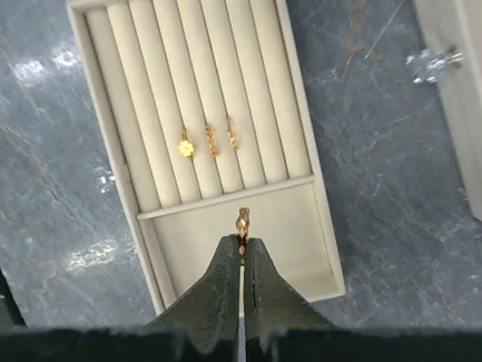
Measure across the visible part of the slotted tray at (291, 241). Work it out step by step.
Physical span ≈ 13.2 cm
Edge pixels: (113, 169), (310, 120)
Span in pixels = √((310 - 113)² + (169 - 120)²) = 203 px
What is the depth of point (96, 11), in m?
0.282
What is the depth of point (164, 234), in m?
0.319
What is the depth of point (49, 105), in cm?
30.8
